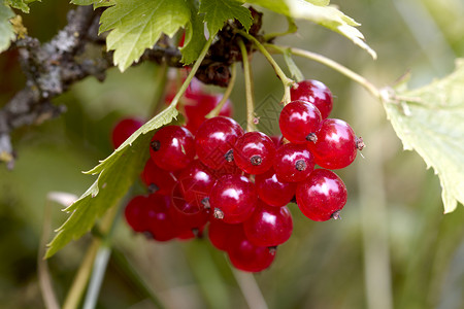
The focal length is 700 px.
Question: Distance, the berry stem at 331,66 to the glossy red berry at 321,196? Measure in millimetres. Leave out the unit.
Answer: 32

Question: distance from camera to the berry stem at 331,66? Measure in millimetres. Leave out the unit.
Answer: 135

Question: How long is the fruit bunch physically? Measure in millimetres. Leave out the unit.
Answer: 42

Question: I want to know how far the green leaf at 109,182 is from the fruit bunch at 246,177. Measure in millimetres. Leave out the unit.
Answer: 26

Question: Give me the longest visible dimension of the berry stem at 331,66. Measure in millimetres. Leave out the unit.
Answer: 24

